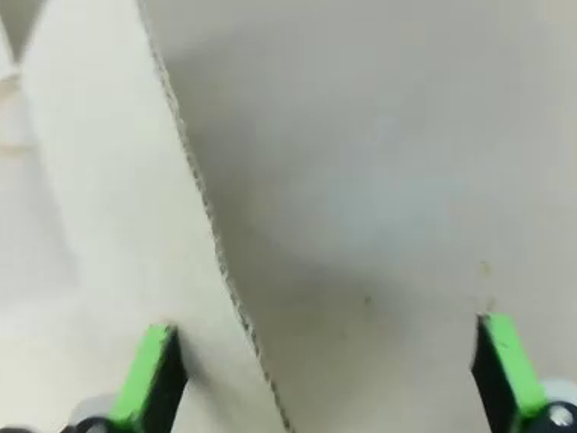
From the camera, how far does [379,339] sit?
0.33 m

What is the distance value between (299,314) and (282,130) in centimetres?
11.1

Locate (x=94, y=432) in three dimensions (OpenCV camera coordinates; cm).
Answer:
(-4.0, 4.4, 10.2)

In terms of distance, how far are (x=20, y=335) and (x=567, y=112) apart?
390 mm

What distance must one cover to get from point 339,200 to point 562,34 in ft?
0.65

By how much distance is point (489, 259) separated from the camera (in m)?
0.33

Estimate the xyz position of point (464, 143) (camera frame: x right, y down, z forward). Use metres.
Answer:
(0.111, -0.046, 0.332)

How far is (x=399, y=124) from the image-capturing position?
1.083 feet

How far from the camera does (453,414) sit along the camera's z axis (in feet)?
1.09

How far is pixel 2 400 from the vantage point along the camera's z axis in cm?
32.1

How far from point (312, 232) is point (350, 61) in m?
0.11

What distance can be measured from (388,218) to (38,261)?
0.719ft

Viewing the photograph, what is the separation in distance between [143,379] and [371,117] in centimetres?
24.3

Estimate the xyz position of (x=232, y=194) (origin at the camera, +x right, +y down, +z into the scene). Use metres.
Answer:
(-0.034, -0.013, 0.327)

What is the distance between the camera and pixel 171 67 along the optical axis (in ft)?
1.07

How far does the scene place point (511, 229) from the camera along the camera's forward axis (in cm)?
33.4

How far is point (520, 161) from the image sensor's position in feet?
1.09

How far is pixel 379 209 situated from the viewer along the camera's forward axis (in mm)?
330
